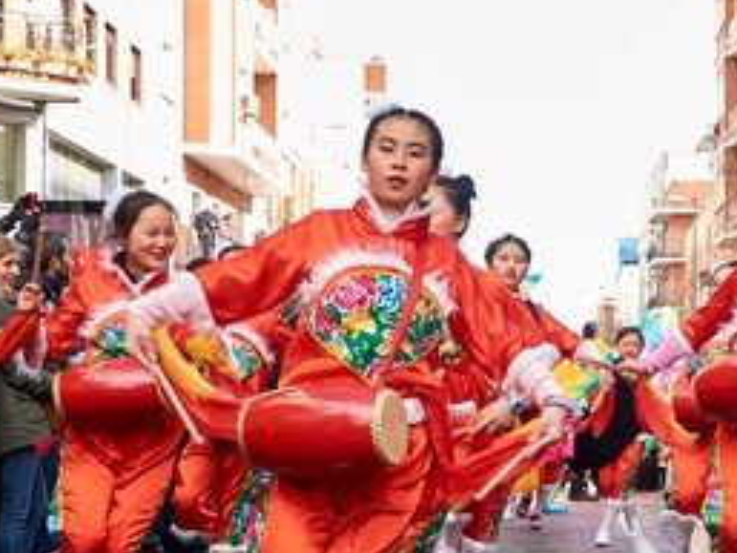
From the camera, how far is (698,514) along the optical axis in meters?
10.1

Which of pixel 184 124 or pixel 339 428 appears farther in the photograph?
pixel 184 124

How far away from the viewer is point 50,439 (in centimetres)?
1000

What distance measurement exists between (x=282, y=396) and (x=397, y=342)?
48 centimetres

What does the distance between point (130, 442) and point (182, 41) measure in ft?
133

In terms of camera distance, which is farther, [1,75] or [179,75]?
[179,75]

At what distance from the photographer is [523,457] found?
5.95 meters

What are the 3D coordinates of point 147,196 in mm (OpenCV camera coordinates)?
(-941, -345, 8163)

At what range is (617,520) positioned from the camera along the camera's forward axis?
18.2m

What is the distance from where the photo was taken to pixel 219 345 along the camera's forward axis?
25.4 feet

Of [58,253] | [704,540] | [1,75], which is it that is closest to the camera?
[704,540]

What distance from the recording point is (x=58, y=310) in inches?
336

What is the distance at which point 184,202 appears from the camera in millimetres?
47752

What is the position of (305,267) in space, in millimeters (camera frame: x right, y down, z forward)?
(-189, -25, 5705)

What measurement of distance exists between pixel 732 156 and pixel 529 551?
54894mm

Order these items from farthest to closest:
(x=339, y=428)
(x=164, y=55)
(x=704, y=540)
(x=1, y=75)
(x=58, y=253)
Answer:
1. (x=164, y=55)
2. (x=1, y=75)
3. (x=58, y=253)
4. (x=704, y=540)
5. (x=339, y=428)

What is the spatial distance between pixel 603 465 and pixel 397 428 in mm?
13102

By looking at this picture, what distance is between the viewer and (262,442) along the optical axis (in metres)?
5.29

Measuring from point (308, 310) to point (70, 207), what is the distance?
921 centimetres

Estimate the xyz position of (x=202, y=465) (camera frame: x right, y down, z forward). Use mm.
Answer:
(-870, 1006, 9909)

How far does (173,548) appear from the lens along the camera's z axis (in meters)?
13.7

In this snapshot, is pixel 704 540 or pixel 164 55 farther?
pixel 164 55

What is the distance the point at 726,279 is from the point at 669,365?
55cm
